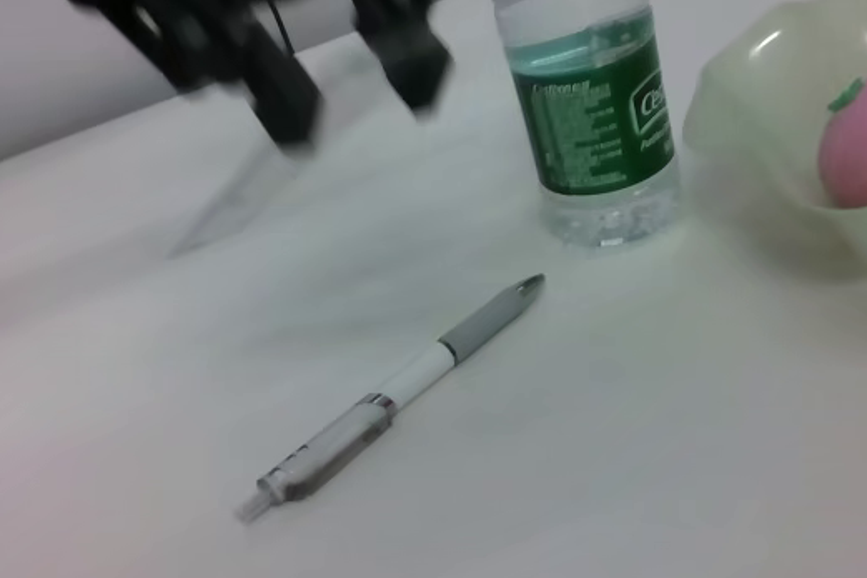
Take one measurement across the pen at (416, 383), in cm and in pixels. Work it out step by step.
Actual size ≈ 14.8 cm
Endpoints: (242, 519), (543, 285)
Size in pixels = √((543 - 242)² + (519 - 285)²) = 381 px
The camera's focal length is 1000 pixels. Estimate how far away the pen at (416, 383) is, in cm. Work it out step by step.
Depth = focal length × actual size / size in pixels = 1000 × 14.8 / 381 = 38.8 cm
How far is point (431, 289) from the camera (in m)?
0.44
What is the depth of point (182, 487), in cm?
36.8
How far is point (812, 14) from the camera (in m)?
0.46
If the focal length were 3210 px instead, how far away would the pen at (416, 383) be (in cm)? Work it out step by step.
Depth = focal length × actual size / size in pixels = 3210 × 14.8 / 381 = 124.7 cm
